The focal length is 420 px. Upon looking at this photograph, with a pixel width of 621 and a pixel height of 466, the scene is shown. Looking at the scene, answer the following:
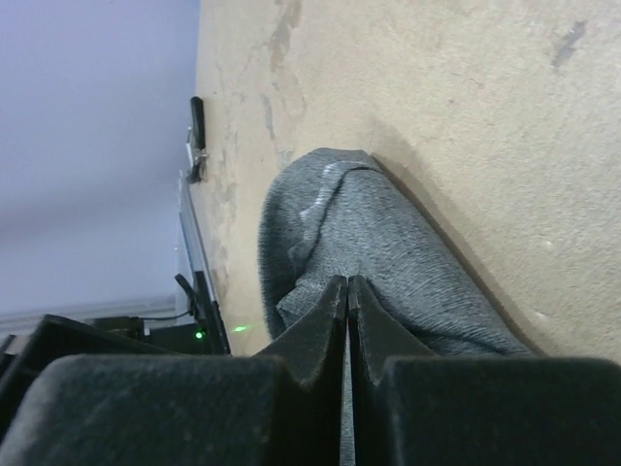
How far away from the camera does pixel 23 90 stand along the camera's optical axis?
534mm

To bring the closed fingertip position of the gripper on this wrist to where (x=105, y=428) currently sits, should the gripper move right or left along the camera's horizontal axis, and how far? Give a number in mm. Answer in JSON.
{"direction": "left", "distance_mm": 28}

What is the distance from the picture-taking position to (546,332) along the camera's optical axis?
9.9cm

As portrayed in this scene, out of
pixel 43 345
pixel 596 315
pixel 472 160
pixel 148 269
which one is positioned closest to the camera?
pixel 596 315

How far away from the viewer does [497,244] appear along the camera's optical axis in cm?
11.2

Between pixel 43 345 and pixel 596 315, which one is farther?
pixel 43 345

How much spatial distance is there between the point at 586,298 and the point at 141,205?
68.5 centimetres

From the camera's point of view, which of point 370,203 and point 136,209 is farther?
point 136,209

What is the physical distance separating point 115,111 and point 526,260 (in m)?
0.592

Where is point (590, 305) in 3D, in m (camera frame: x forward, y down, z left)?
(0.088, 0.016, -0.063)

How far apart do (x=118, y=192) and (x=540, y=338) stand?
0.665 m

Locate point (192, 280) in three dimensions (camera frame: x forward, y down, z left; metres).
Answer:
(0.618, 0.067, 0.166)

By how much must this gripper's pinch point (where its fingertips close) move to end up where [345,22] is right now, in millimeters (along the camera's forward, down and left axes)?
(35, -109, -3)

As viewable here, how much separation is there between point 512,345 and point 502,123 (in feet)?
0.189

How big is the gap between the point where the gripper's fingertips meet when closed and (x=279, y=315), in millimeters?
43

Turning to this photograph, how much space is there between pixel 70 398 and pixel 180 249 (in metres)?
0.712

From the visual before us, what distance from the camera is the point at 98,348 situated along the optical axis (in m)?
0.198

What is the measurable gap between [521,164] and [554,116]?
0.014 metres

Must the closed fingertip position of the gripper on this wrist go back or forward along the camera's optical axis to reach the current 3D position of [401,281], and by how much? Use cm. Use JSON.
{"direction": "back", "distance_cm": 2.8}

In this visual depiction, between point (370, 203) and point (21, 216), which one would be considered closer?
point (370, 203)

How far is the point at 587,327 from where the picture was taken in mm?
88

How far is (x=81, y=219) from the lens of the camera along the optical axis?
672 millimetres

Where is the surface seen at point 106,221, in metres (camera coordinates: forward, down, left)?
(0.688, -0.017, 0.316)

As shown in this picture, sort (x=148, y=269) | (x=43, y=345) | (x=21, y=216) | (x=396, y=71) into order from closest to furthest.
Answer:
(x=396, y=71) → (x=43, y=345) → (x=21, y=216) → (x=148, y=269)

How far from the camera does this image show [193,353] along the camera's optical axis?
46.1 centimetres

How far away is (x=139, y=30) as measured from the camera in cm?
52.5

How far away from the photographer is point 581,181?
0.290 ft
